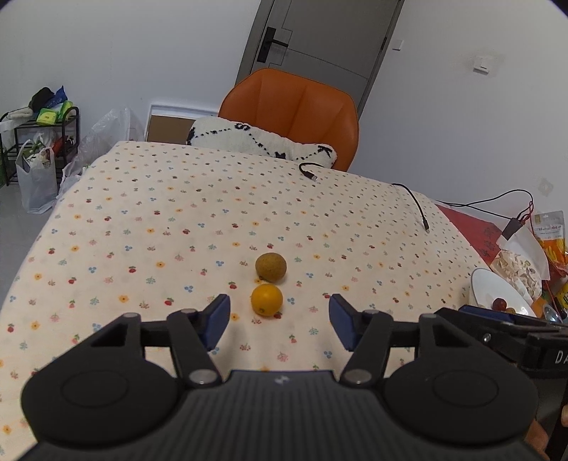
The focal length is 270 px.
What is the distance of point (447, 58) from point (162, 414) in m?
1.582

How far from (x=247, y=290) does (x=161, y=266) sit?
0.258 ft

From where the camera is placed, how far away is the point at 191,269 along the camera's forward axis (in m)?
0.222

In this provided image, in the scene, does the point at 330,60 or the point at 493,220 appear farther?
the point at 330,60

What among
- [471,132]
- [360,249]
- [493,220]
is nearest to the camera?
[360,249]

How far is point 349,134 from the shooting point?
2.615 feet

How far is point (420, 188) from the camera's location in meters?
1.183

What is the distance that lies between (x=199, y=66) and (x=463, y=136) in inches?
57.40

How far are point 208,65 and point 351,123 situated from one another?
40.84 inches

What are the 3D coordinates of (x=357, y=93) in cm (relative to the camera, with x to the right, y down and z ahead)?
(52.5, -99.2, 157.8)

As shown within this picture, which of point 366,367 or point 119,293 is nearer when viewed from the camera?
point 366,367

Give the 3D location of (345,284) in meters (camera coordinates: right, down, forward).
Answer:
(0.067, 0.049, 0.266)

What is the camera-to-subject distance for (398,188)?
589 millimetres

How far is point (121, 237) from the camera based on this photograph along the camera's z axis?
221mm

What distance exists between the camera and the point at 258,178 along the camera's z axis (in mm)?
402

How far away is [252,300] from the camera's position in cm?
20.4

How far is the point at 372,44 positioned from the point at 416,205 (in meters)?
1.506

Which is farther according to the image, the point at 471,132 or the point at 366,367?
the point at 471,132

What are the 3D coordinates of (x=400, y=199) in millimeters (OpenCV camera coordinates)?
(258, -81, 528)

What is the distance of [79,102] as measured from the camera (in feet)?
3.735

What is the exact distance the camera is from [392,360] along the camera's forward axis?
7.99 inches

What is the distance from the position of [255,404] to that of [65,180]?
156.8cm

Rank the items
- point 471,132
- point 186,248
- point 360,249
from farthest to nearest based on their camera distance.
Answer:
point 471,132, point 360,249, point 186,248
